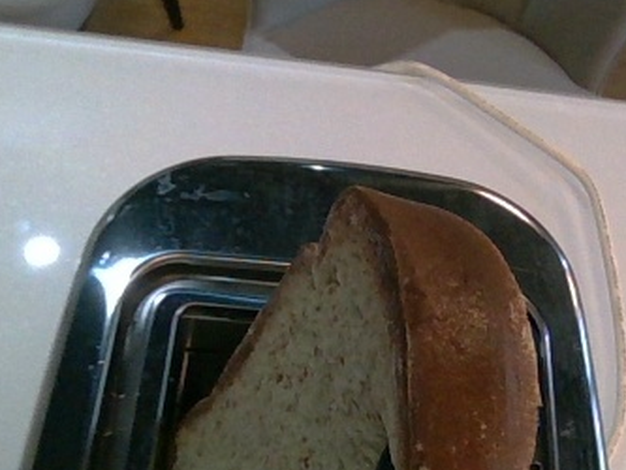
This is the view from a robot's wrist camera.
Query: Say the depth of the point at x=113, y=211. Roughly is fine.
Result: Depth: 23 centimetres.
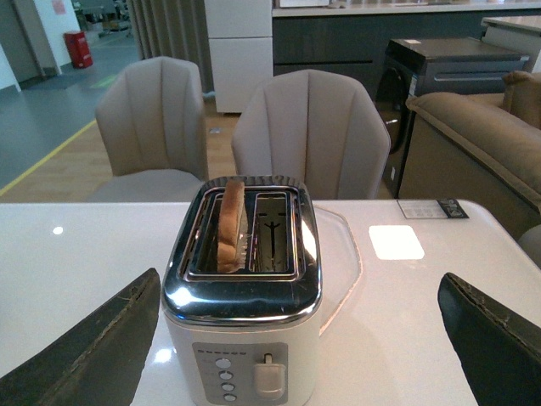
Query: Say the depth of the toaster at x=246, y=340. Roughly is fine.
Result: Depth: 28 centimetres.
